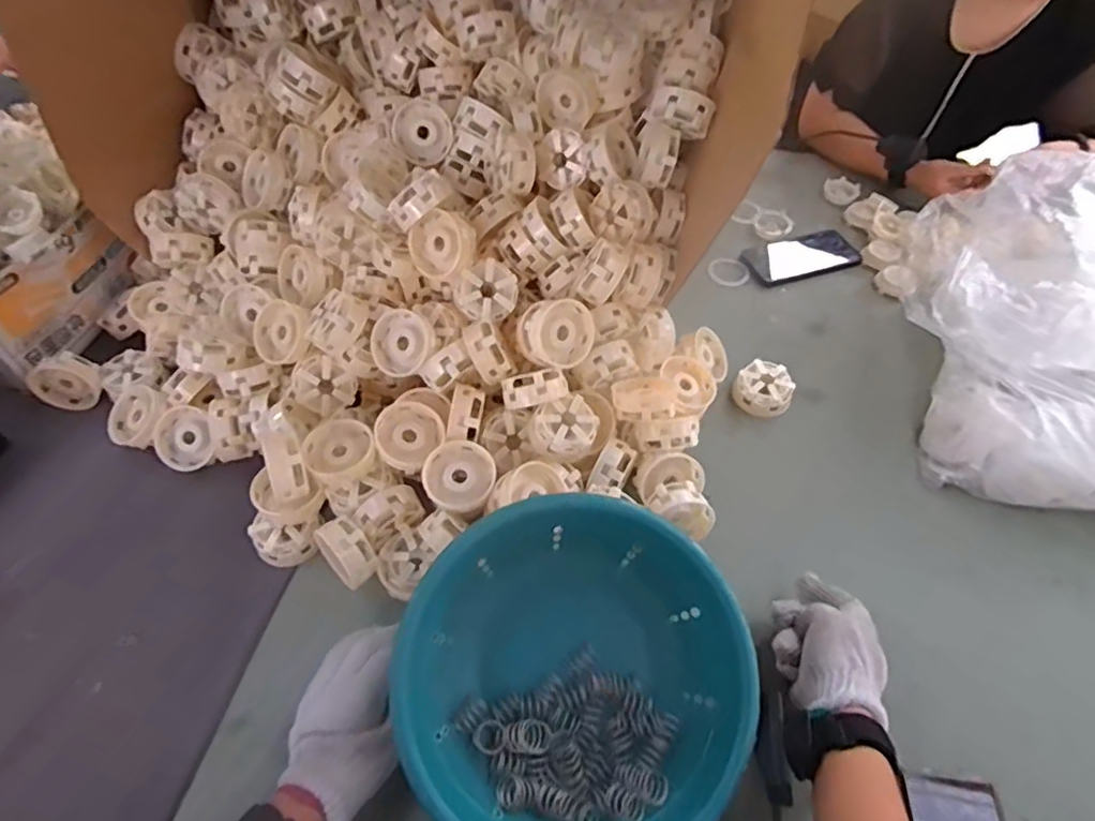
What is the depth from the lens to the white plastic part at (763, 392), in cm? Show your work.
Edge pixels: (730, 388), (795, 388)
Real span parallel to the image plane ~ 7.6 cm
Apparent span = 795 - 730 = 65 px
Focal length ~ 630 px
Depth = focal length * real span / apparent span = 630 * 7.6 / 65 = 73.7 cm
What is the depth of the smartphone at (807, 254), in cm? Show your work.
Edge pixels: (748, 270), (852, 246)
Real span parallel to the image plane ~ 15.3 cm
Apparent span = sqrt((852 - 748)**2 + (270 - 246)**2) = 107 px
Depth = focal length * real span / apparent span = 630 * 15.3 / 107 = 90.1 cm
